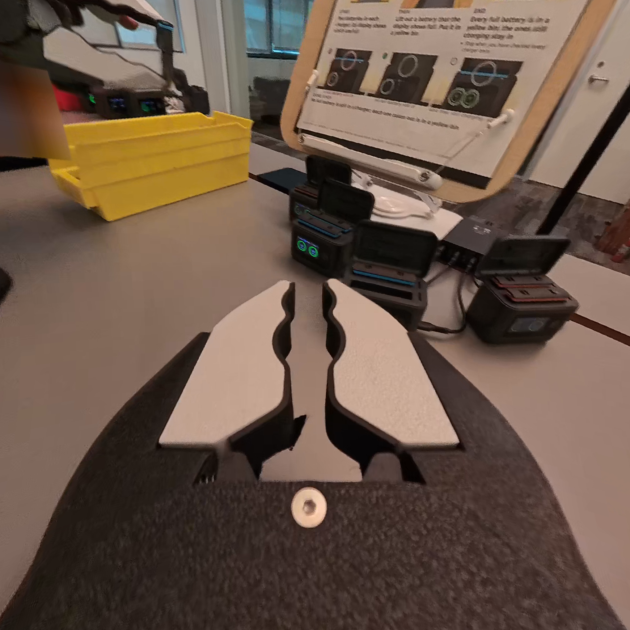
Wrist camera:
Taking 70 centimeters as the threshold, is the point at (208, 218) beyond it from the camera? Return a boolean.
False
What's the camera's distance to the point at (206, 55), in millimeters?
3449 millimeters
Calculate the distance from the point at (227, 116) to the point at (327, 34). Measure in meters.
0.224 meters
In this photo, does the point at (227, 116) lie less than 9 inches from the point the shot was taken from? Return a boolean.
False
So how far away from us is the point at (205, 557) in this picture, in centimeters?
4.5 centimeters
